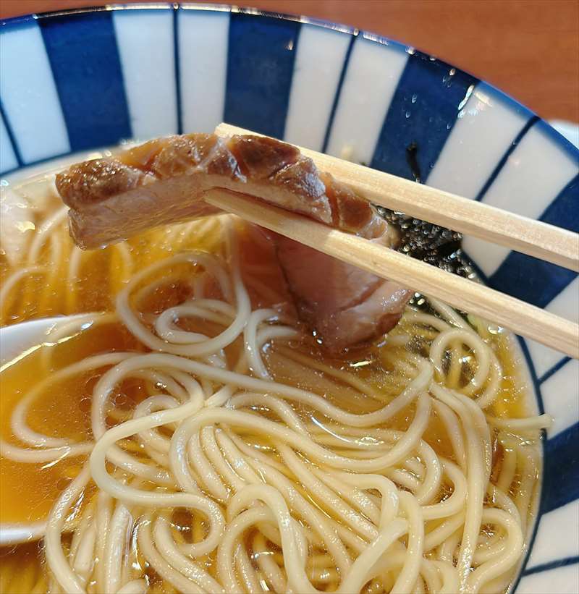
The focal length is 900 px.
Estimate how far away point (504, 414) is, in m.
0.201
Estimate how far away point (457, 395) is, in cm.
20.1
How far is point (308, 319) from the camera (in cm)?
21.3
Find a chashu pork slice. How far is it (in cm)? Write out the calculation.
Position in the image: (253, 174)
Endpoints: (79, 163), (410, 293)
Size in pixels = sqrt((410 - 79)^2 + (293 - 163)^2) = 356 px
Real size ≈ 7.2 cm
Distance from the camera = focal length * real size / size in pixels = 900 * 7.2 / 356 = 18.2 cm
